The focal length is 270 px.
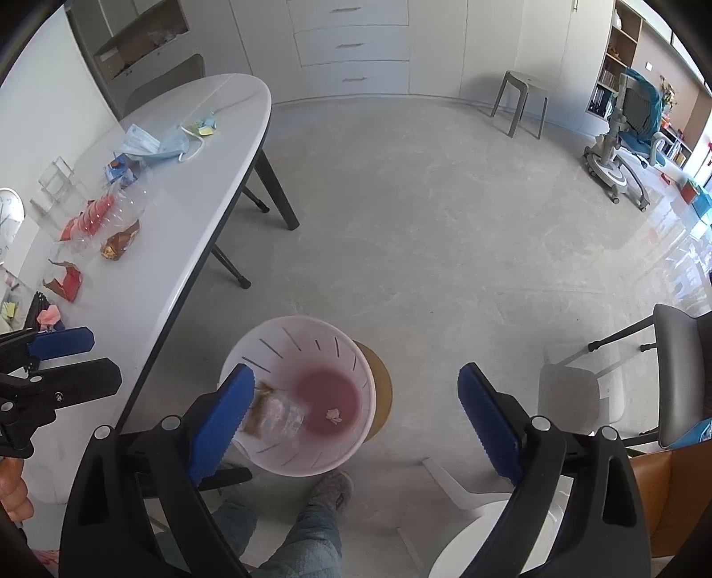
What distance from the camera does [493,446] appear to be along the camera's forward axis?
2.80 inches

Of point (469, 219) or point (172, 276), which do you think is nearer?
point (172, 276)

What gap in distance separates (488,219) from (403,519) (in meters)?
1.283

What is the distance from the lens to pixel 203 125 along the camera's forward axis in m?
0.328

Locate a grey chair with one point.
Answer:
(681, 369)

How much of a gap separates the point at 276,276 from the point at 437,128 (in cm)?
138.8

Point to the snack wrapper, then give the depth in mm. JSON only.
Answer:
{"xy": [276, 414], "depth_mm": 482}

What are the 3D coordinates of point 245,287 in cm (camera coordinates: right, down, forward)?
(-45.7, -2.5, 108.1)

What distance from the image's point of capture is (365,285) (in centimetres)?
104.7

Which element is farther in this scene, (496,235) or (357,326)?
(496,235)

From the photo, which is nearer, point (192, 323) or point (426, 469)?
point (426, 469)

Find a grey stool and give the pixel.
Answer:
[529, 78]

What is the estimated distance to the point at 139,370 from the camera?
18.8cm

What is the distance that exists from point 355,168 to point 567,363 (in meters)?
1.371

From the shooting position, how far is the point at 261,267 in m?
1.126

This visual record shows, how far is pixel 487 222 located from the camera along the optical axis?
113.9 cm

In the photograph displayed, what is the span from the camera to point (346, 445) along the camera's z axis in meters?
0.414

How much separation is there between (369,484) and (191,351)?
85.7cm

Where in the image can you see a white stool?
(481, 534)

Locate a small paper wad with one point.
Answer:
(334, 416)

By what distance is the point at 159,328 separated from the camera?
0.204 m

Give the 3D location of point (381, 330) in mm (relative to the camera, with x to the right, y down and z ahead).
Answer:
(92, 132, 965)
